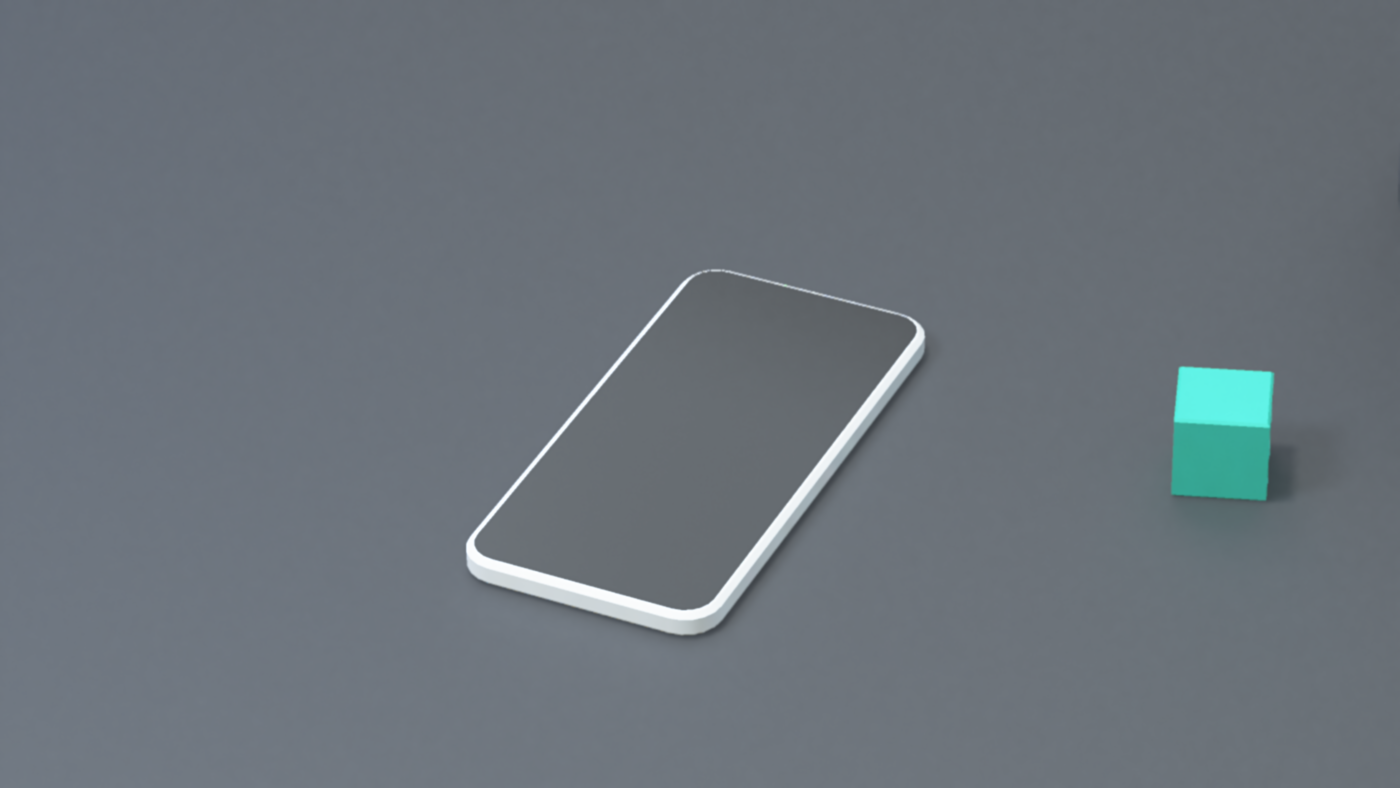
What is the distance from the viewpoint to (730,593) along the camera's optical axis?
1537 mm

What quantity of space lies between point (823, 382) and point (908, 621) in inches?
4.13

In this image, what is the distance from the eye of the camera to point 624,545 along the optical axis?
1553 mm

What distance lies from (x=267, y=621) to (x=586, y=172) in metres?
0.239

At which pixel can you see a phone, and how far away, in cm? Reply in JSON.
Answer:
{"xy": [696, 452], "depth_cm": 158.8}

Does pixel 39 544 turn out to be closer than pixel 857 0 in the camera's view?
Yes

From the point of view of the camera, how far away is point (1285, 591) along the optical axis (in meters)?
1.545

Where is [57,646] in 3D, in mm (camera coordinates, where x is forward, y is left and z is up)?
(1533, 175, -69)

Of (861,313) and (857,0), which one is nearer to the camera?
(861,313)

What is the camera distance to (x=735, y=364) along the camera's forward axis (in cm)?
162.4

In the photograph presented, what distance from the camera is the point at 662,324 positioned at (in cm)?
164.1

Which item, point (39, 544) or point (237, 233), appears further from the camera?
point (237, 233)

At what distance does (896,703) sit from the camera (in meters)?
1.507

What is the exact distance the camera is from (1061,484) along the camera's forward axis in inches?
62.49

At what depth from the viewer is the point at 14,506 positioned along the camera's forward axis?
158.6 cm

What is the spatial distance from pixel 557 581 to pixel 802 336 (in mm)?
135

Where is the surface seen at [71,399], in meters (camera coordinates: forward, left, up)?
(1.629, 0.182, -0.002)

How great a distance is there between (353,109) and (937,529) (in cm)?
28.4
